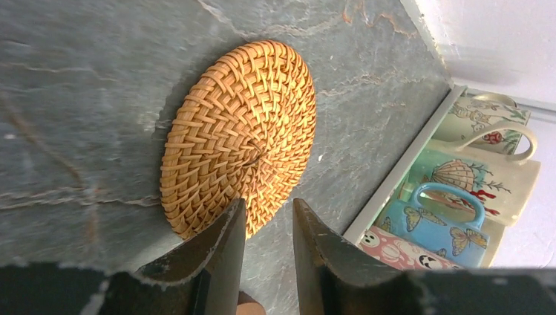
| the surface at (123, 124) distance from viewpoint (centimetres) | 9.8 |
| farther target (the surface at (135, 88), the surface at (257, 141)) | surface at (257, 141) |
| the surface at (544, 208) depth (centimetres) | 61.0 |
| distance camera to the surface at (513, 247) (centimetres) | 63.5 |
